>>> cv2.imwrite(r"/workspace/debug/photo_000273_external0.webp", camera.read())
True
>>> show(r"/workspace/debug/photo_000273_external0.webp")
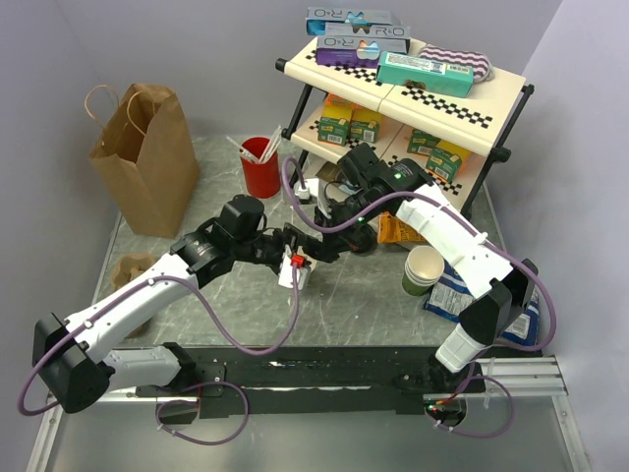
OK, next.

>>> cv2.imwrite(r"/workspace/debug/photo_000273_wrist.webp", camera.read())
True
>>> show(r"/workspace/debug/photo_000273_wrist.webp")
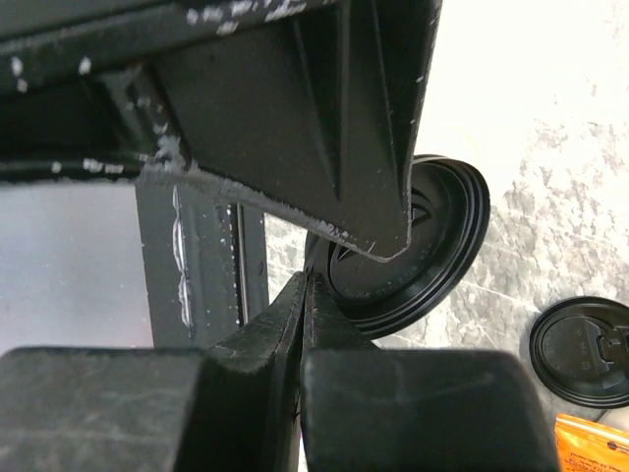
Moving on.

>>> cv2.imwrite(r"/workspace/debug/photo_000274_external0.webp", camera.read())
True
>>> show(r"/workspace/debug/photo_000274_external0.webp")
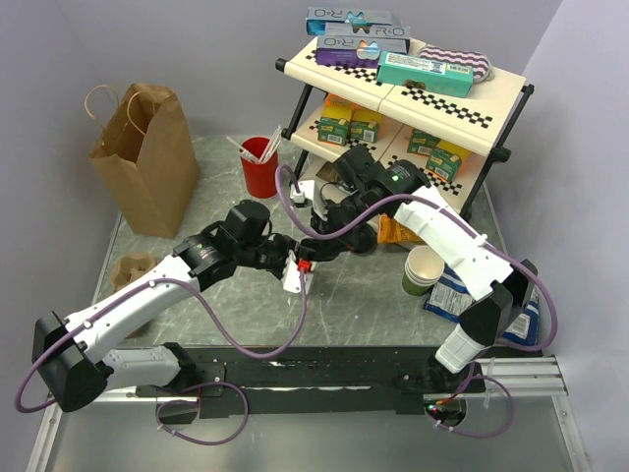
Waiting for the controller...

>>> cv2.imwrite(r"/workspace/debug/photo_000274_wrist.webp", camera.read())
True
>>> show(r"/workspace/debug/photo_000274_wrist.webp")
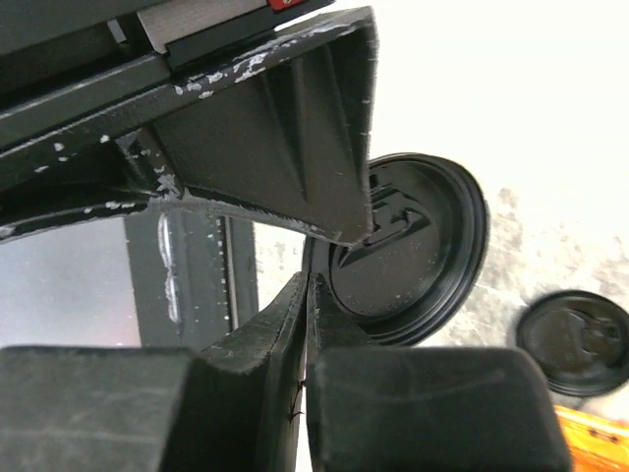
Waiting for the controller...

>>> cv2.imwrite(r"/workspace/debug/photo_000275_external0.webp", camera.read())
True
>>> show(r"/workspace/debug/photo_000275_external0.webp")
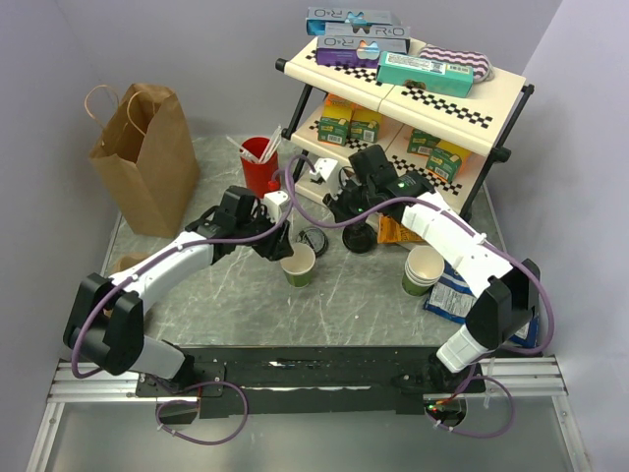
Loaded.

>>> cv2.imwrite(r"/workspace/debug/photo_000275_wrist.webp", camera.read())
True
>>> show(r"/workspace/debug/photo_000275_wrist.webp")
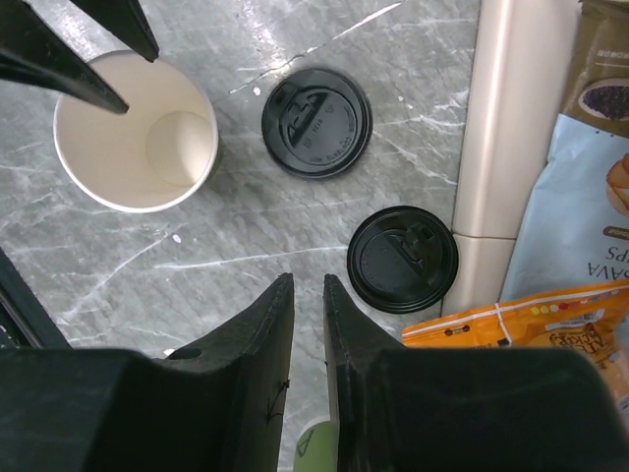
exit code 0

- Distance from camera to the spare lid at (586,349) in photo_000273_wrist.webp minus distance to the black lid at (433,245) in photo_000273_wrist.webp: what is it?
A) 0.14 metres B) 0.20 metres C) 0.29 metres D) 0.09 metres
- A
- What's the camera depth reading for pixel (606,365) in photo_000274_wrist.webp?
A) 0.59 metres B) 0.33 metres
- B
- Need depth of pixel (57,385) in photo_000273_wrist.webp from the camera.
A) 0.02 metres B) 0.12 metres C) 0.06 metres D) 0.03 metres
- D
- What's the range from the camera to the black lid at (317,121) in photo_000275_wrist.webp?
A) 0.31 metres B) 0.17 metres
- A
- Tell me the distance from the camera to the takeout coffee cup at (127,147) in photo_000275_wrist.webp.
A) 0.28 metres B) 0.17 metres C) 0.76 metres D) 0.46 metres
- A
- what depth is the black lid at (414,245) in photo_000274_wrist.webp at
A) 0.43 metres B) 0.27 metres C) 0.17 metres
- C
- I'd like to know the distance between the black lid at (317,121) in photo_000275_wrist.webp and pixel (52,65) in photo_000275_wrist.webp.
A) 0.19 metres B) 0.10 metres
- A
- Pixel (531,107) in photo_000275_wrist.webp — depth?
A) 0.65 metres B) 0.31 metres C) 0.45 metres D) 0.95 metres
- B
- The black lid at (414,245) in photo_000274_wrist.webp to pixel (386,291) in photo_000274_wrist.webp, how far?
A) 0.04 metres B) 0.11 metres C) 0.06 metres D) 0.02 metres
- D
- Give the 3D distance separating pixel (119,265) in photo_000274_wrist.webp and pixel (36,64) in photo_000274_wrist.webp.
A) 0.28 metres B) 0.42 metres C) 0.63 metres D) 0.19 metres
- B
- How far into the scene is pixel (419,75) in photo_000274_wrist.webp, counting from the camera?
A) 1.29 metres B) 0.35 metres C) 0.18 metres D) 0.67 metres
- B
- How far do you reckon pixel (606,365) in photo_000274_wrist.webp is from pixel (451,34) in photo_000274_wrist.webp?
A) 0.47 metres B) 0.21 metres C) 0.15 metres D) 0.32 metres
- D
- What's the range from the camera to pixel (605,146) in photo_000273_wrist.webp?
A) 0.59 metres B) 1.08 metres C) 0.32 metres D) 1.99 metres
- C
